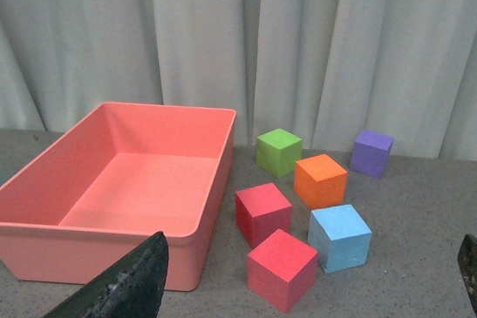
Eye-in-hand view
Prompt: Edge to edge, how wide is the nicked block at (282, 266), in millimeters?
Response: Best guess: 82 mm.

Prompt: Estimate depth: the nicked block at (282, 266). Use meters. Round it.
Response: Roughly 0.38 m from the viewpoint.

